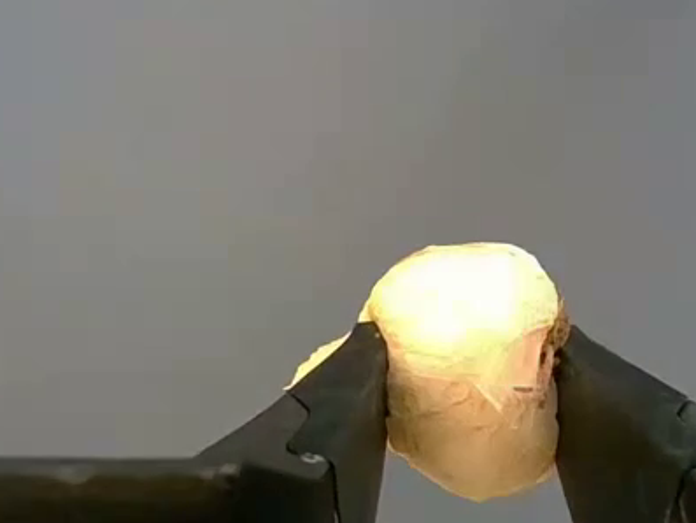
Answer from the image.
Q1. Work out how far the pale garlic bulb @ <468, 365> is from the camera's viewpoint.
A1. 8.5 cm

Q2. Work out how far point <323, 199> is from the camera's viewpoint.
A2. 22.2 cm

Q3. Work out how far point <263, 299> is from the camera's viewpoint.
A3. 22.0 cm

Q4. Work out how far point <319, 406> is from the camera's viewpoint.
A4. 7.4 cm

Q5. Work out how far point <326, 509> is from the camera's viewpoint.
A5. 6.2 cm

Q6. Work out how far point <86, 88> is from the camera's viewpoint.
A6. 21.2 cm

